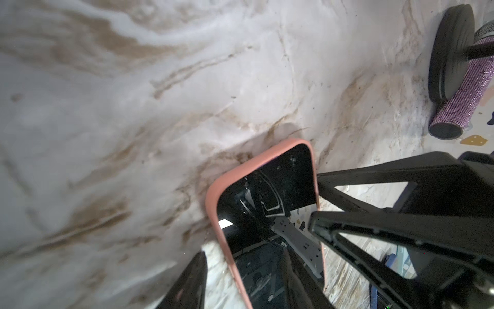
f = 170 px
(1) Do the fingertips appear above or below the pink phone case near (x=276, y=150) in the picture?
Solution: The fingertips appear below the pink phone case near (x=276, y=150) in the picture.
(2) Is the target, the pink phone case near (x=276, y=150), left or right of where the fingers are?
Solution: I'm going with right.
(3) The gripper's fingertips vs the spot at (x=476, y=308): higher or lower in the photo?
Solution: The gripper's fingertips are higher in the photo.
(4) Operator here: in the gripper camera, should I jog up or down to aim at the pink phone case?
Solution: Up, toward the pink phone case.
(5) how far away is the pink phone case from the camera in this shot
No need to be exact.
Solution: Its depth is about 10 cm.
